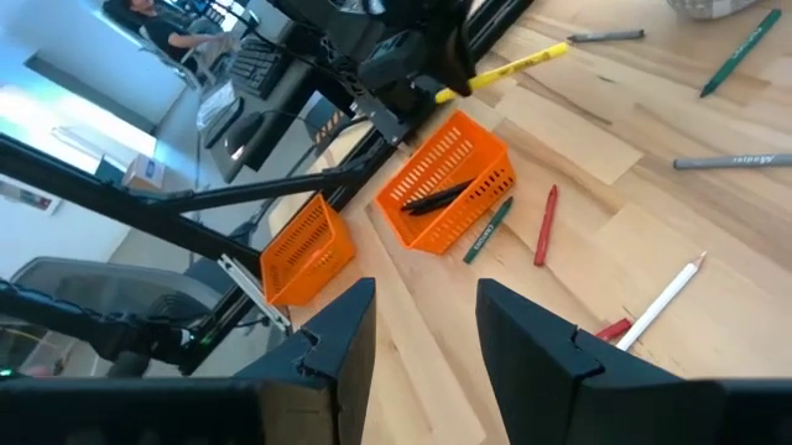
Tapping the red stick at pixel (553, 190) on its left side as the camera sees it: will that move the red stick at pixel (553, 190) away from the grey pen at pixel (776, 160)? no
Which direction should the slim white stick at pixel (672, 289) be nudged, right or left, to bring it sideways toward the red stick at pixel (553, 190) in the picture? left
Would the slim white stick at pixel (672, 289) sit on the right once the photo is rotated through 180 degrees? no
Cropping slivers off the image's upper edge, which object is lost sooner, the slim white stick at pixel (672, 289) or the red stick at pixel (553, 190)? the red stick
